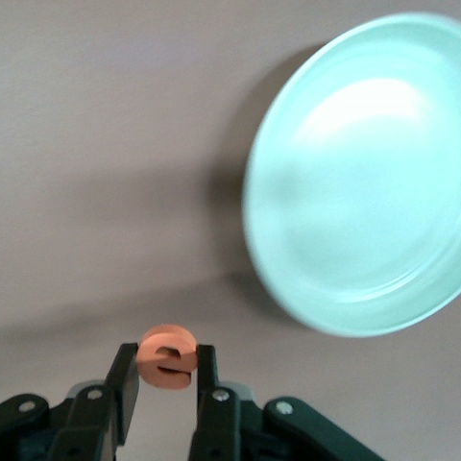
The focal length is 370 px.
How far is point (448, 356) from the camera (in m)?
0.31
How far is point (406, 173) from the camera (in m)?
0.25
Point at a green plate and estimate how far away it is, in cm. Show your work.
Location: (371, 197)
Endpoints: (370, 22), (370, 335)
Size in pixels = 335 - 22 = 313 px
Real size: about 19.5 cm
Depth = focal length * real size / size in pixels = 370 * 19.5 / 313 = 23.1 cm
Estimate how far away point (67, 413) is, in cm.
11.5
